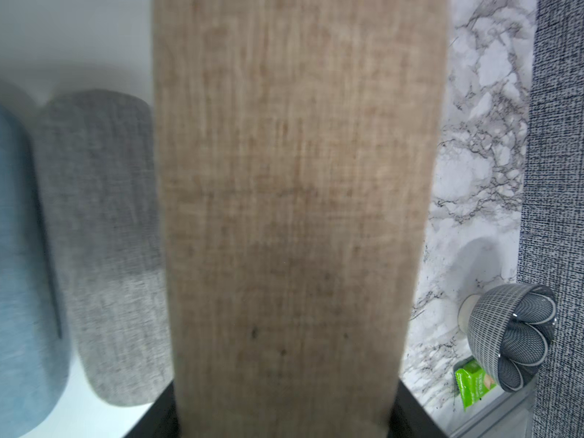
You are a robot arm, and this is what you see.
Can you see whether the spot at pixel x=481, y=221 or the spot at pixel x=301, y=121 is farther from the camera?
Of the spot at pixel x=481, y=221 and the spot at pixel x=301, y=121, the camera is farther from the spot at pixel x=481, y=221.

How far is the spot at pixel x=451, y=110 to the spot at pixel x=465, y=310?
Taking depth into account, the spot at pixel x=451, y=110 and the spot at pixel x=465, y=310 are 8.6 inches apart.

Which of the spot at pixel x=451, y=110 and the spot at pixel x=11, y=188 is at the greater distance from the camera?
Between the spot at pixel x=451, y=110 and the spot at pixel x=11, y=188, the one lying at greater depth is the spot at pixel x=451, y=110.

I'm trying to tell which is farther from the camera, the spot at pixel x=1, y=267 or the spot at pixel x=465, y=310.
Out of the spot at pixel x=1, y=267 and the spot at pixel x=465, y=310, the one further from the camera is the spot at pixel x=465, y=310.

